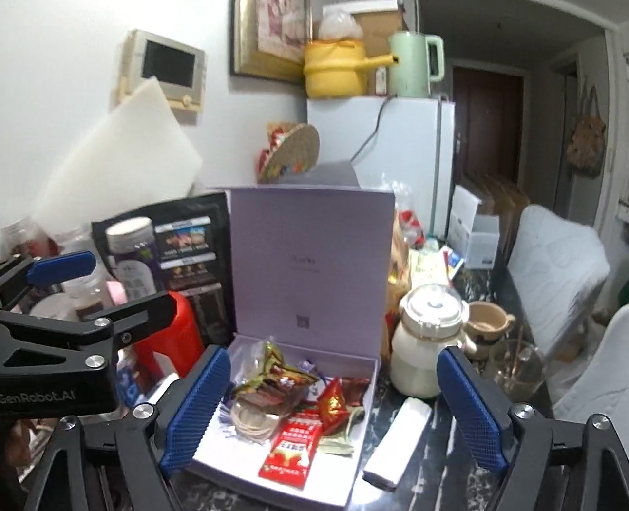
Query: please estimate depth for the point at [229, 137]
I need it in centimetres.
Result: Depth: 75.1 cm.
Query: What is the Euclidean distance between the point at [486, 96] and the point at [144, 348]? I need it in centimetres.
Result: My estimate is 395.4 cm.
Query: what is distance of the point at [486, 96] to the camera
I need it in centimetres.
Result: I'd say 282.5 cm.
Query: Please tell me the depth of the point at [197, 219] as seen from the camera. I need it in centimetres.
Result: Depth: 42.2 cm.
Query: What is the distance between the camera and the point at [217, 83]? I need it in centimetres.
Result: Looks like 65.6 cm.
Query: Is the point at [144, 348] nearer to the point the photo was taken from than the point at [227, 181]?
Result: yes
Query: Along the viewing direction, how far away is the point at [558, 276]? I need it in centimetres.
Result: Approximately 49.8 cm.
